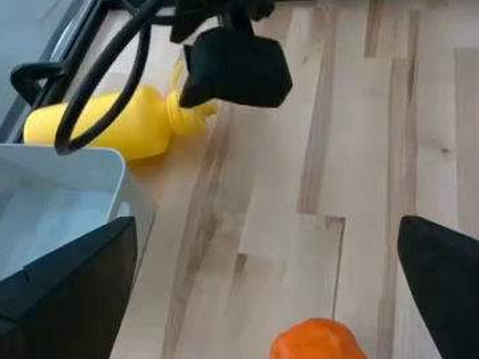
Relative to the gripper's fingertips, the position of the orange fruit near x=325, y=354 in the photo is lower.
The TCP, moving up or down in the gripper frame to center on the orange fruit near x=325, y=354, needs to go 14.8 centimetres down.
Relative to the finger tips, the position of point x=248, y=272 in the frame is lower.
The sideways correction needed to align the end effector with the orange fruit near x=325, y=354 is 4.7 centimetres to the right.
